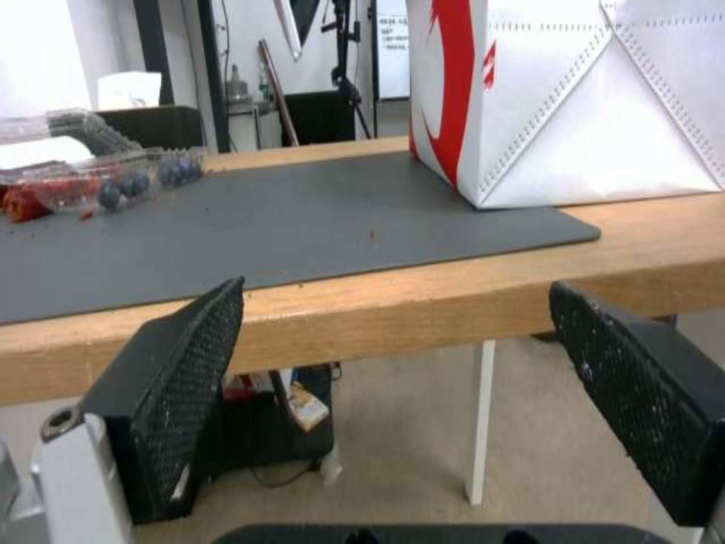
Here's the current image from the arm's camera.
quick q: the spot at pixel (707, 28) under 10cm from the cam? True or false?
False.

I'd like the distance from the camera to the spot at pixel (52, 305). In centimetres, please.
19.8cm.

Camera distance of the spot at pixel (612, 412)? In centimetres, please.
9.2cm.

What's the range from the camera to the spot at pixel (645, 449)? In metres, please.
0.081m.

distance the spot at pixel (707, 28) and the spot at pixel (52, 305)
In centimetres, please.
43.6cm.

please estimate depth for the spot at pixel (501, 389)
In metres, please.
1.383m.

